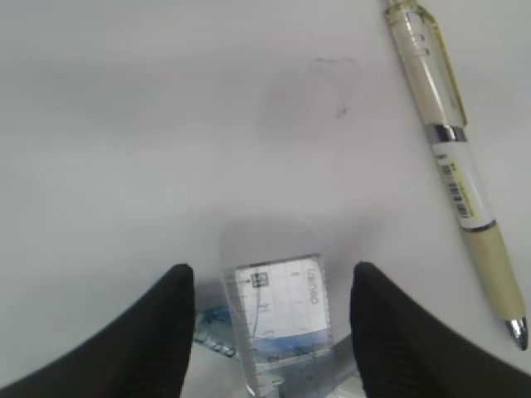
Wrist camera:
1. The beige pen within 14 centimetres of the fingers' ends?
Yes.
2. Can you tell how far the ruler is from the camera? (Unit: cm) Spell it out.
Twelve centimetres.
